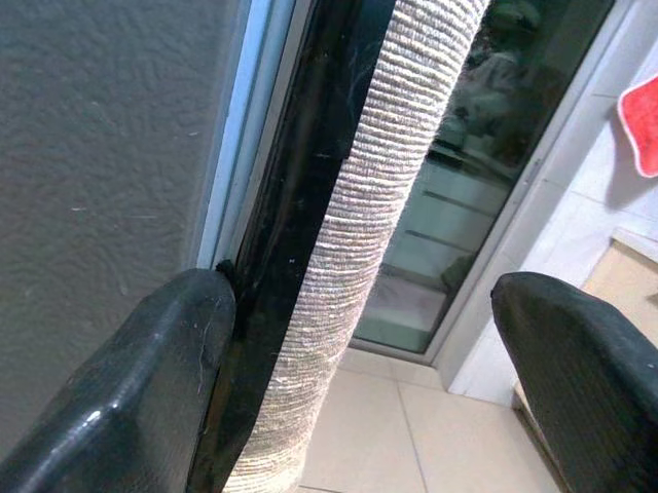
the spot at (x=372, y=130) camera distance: 7.4 cm
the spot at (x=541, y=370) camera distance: 8.0 cm
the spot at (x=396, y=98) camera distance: 7.3 cm
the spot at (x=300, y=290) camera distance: 8.8 cm
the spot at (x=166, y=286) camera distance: 7.8 cm
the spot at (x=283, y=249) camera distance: 8.2 cm
